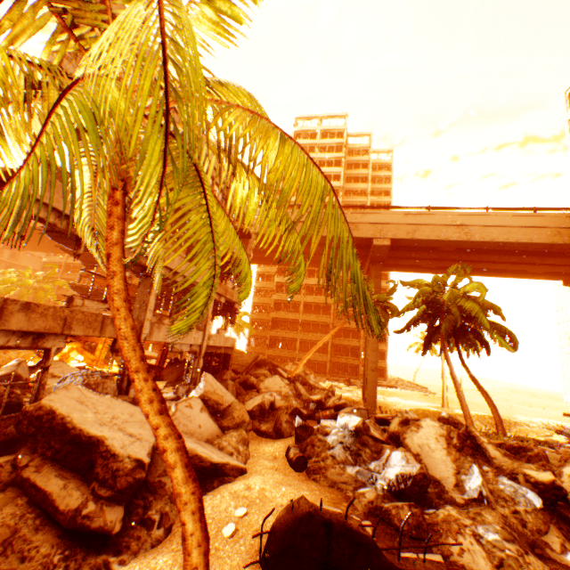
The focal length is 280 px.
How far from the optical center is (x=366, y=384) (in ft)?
97.2

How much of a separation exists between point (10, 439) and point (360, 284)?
29.3ft

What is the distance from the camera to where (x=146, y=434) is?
6.61m

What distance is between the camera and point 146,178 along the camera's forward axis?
1.50 m

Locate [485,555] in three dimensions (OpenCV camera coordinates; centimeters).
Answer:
(438, 589, 621)

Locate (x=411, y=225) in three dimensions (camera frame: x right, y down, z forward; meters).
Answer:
(12.66, -5.95, 28.64)

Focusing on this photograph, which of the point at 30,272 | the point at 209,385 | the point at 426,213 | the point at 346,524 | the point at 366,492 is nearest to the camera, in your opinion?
the point at 346,524

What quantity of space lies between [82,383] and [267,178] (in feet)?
28.1

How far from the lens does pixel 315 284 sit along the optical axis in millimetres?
47031

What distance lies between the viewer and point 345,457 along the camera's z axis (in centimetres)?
935

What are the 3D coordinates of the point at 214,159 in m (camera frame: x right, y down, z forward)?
(-1.20, -2.12, 4.82)

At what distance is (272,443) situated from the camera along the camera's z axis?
11039 millimetres

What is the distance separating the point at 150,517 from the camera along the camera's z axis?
558cm

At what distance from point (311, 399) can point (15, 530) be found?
11334 mm

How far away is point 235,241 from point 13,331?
589 cm

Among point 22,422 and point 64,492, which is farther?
point 22,422

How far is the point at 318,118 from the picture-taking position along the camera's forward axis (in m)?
54.6

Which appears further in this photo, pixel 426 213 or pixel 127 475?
pixel 426 213

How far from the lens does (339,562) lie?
5.05m

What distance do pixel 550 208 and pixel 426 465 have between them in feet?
98.1

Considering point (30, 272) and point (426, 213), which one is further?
point (30, 272)

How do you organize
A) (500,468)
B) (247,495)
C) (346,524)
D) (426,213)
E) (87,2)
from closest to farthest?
(87,2) → (346,524) → (247,495) → (500,468) → (426,213)

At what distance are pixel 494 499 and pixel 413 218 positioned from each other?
25504 millimetres
